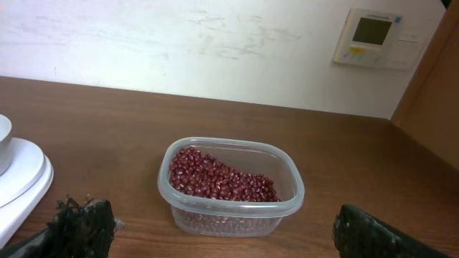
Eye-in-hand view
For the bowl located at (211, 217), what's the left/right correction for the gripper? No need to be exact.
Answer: 2 centimeters left, approximately.
